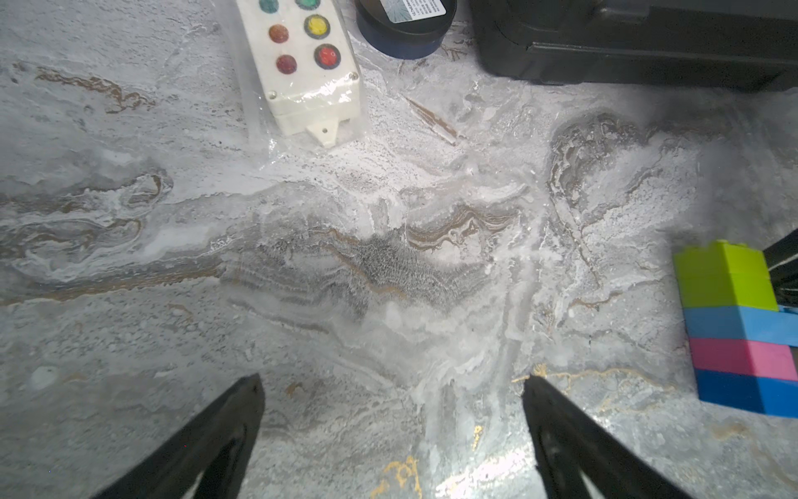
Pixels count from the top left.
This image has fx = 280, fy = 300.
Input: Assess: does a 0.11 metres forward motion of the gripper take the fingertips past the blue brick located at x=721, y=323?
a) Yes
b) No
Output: a
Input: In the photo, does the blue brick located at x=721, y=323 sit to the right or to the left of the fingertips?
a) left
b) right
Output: b
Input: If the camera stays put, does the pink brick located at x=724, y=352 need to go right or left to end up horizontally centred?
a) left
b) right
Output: a
